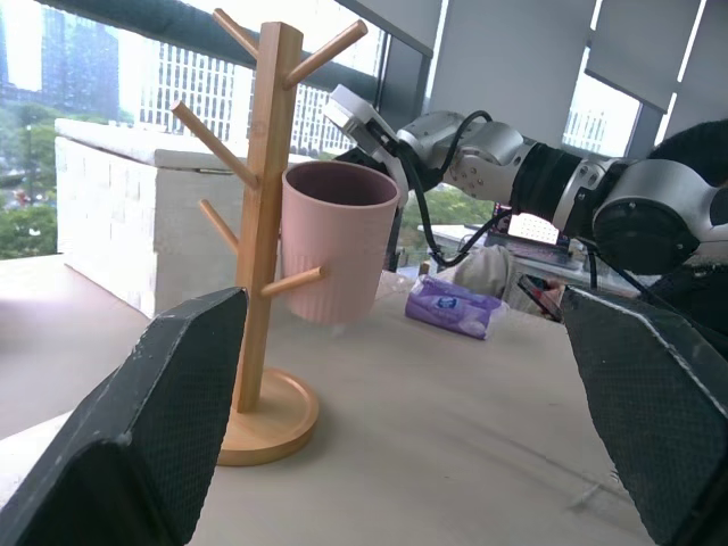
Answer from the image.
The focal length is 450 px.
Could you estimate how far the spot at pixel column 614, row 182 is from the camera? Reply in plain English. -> It's roughly 0.364 m from the lens.
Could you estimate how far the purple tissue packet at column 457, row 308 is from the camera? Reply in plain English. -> It's roughly 0.619 m from the lens.
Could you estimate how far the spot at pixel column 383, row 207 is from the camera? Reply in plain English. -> It's roughly 0.285 m from the lens.
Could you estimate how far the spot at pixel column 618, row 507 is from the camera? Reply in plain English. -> It's roughly 0.325 m from the lens.
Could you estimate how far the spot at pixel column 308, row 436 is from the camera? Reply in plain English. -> It's roughly 0.338 m from the lens.
